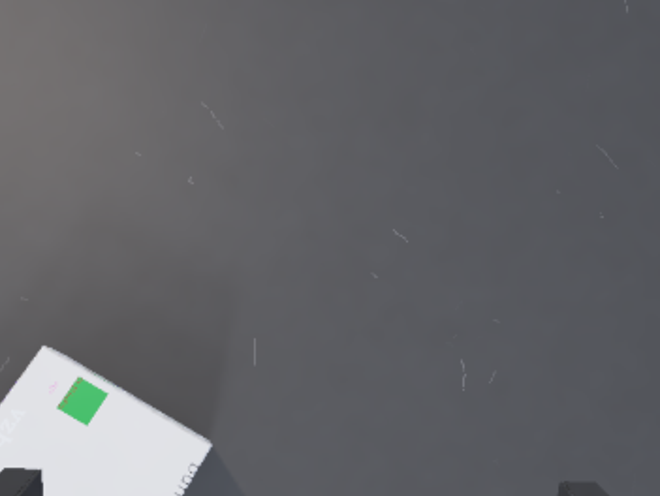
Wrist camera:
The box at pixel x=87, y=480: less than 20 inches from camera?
Yes
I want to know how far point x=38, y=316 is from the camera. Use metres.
0.291 metres
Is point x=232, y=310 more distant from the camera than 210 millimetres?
Yes
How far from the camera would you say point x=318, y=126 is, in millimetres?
349 millimetres
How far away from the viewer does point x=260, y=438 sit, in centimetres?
29.8 centimetres
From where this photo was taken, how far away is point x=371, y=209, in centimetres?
34.3 centimetres
